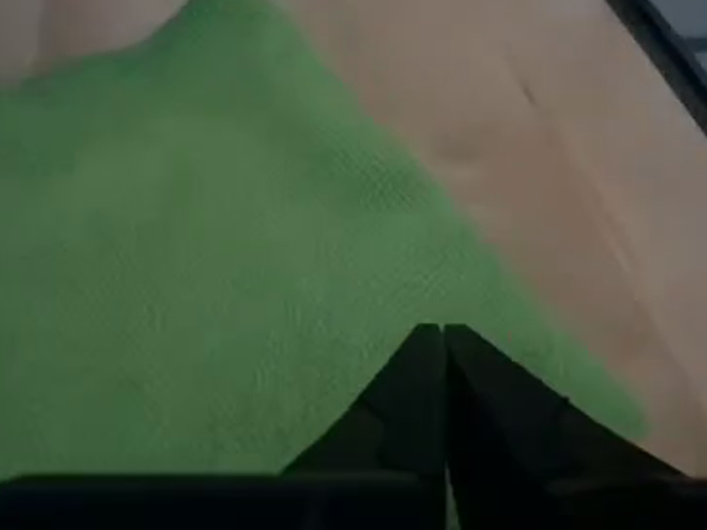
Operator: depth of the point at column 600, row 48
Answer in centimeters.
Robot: The point at column 600, row 48 is at a depth of 21.0 cm.
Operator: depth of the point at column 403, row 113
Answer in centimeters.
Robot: The point at column 403, row 113 is at a depth of 18.0 cm.
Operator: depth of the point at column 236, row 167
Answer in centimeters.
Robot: The point at column 236, row 167 is at a depth of 15.4 cm.
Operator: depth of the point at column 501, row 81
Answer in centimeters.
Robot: The point at column 501, row 81 is at a depth of 19.4 cm.
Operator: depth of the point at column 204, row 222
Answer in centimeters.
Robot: The point at column 204, row 222 is at a depth of 14.4 cm.
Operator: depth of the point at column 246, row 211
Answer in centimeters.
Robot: The point at column 246, row 211 is at a depth of 14.8 cm.
